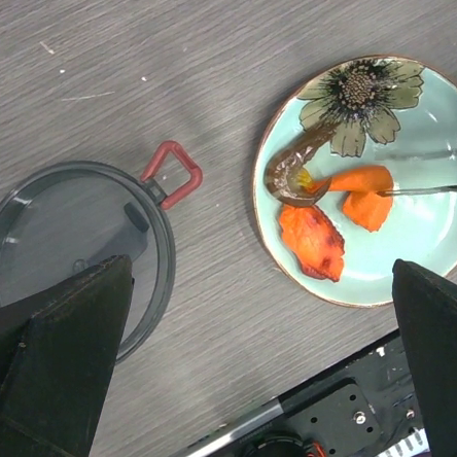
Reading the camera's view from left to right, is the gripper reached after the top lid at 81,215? yes
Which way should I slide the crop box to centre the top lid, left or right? left
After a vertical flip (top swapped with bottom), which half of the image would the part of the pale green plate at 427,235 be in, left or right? right
